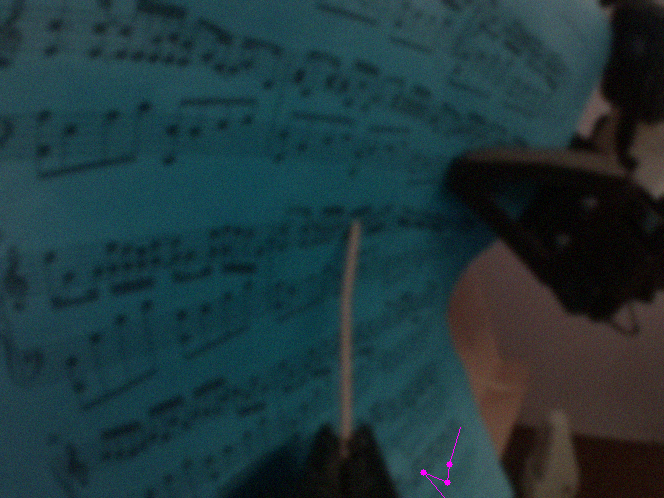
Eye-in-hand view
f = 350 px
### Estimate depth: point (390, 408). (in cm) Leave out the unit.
13.9

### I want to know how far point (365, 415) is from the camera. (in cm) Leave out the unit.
12.8

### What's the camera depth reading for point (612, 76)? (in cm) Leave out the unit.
10.8

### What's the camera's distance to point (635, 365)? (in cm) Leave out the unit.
57.2

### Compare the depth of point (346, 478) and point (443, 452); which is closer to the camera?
point (346, 478)

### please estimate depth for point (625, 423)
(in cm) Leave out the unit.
59.2

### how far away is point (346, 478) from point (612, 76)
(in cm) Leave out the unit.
18.2

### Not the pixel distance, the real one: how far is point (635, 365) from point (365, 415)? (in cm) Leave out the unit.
81.3

